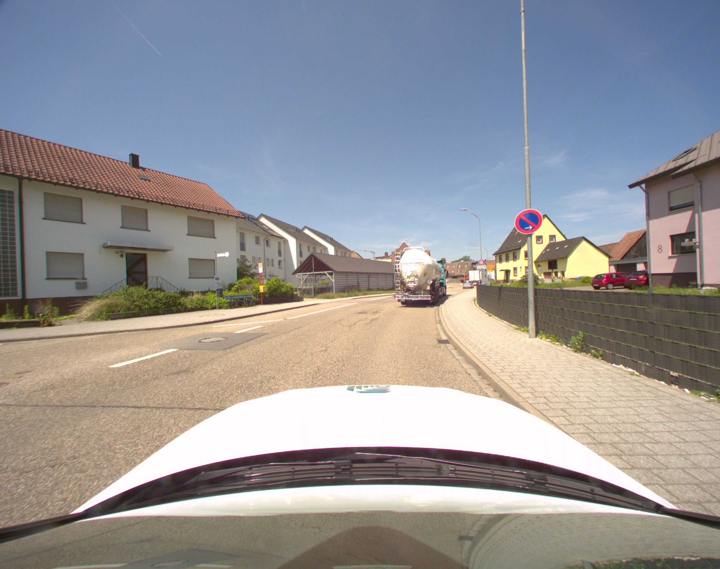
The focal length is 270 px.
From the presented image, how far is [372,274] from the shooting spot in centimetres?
3617

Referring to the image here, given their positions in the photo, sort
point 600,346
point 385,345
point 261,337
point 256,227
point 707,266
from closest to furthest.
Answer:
point 600,346
point 385,345
point 261,337
point 707,266
point 256,227

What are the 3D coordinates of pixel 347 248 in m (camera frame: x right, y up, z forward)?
(-4.00, 7.54, 60.53)

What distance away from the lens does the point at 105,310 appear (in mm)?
11253

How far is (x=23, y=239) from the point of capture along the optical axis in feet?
39.3

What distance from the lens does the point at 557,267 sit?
44103 mm

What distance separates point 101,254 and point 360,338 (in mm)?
15520

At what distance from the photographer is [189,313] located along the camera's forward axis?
45.4ft

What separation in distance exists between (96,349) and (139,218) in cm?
1232

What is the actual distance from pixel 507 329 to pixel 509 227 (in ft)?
9.53

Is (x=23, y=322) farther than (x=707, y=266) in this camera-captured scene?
No

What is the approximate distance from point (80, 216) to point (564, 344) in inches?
817

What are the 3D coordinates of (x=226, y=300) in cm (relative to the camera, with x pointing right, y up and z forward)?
(-822, -104, 1597)

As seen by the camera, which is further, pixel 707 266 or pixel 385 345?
pixel 707 266

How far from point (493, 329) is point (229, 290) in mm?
17896

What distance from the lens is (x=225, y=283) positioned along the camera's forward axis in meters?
19.4

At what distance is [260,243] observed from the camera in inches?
1405

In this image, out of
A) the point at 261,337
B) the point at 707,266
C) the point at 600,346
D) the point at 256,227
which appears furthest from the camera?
the point at 256,227

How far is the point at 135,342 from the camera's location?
735 centimetres

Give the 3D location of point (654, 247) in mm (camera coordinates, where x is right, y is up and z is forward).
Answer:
(20170, 2417, 18809)

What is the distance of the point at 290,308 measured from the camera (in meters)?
16.9

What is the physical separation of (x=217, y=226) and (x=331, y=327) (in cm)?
1445

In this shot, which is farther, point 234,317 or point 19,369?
point 234,317
